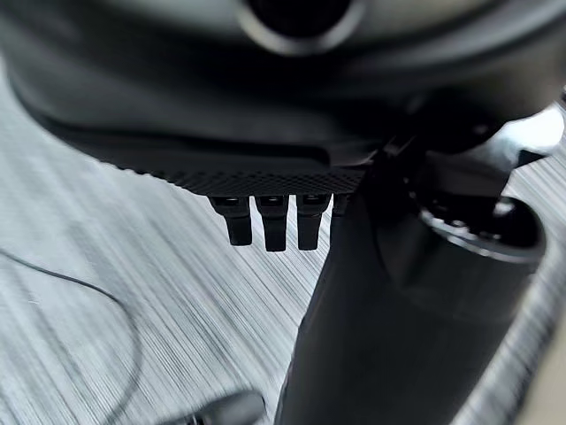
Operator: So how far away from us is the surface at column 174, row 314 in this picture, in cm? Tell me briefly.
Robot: Close to 60.2 cm.
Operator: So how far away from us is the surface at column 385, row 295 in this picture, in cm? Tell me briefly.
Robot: Close to 6.7 cm.
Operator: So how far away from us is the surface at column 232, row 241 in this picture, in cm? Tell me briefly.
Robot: Close to 17.8 cm.
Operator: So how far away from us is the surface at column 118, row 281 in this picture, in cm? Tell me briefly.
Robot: Close to 63.0 cm.
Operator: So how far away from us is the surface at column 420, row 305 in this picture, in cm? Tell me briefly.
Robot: Close to 6.2 cm.
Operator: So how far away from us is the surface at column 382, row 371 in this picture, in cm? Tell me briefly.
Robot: Close to 7.4 cm.
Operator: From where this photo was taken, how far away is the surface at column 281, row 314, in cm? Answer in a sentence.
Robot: It's about 61.0 cm away.
